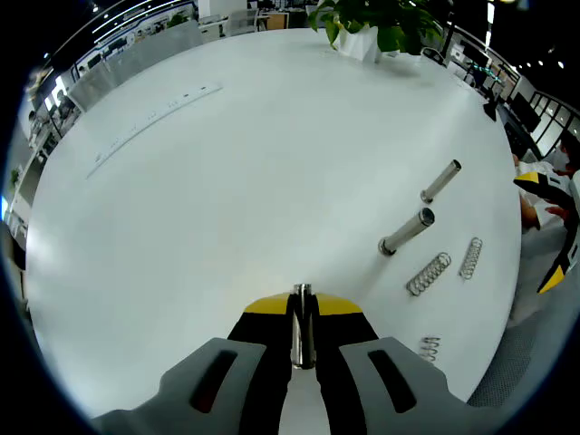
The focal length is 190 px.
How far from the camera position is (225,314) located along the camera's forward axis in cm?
12.0

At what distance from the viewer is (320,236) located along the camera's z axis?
0.155 m

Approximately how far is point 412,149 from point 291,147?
0.545ft

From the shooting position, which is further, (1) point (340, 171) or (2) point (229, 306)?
(1) point (340, 171)

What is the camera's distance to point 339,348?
59 mm

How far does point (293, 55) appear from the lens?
38.0 cm

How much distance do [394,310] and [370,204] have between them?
0.324ft

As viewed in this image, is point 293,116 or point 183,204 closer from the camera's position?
point 183,204

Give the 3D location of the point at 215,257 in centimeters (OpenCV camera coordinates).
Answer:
(-6.6, 3.6, 14.0)

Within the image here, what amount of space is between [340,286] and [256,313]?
0.240ft

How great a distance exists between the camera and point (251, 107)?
0.238 m

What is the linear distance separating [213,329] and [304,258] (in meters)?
0.091

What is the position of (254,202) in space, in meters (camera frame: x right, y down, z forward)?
(-0.038, -0.009, 0.166)

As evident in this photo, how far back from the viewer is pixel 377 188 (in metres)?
0.181

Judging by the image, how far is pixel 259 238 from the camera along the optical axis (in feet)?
0.493

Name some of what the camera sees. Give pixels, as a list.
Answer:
- metal pin (299, 324)

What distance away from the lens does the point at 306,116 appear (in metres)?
0.231

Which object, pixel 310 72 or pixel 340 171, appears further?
pixel 310 72
